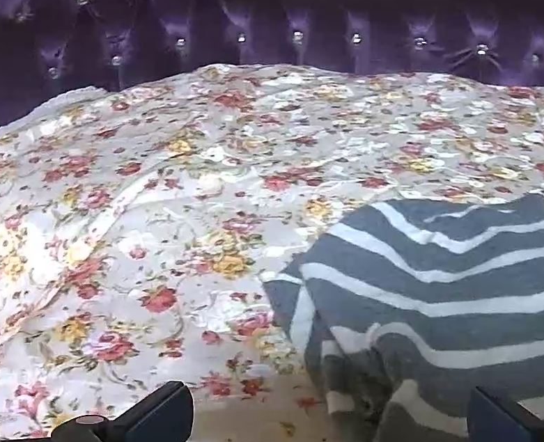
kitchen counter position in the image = Not found.
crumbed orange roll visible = No.
camera-to-floral cover at pixel (114, 255) distance = 36.8 cm.
